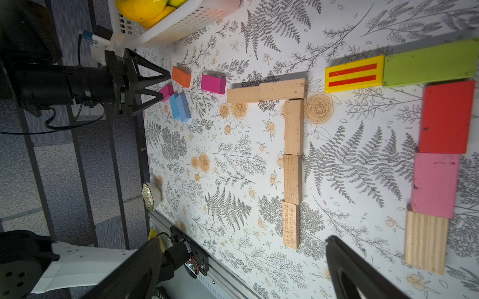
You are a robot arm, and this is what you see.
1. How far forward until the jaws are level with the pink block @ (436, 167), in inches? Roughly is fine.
3
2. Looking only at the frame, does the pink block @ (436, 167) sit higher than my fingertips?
Yes.
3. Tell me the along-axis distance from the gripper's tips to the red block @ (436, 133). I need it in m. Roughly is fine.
0.09
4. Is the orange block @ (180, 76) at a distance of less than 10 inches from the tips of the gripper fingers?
No.
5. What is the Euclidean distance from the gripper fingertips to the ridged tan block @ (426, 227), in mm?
214
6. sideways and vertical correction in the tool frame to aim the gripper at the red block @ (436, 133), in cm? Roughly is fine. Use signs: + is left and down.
-19, -3
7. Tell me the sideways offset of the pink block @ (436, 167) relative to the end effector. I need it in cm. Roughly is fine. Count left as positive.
-19
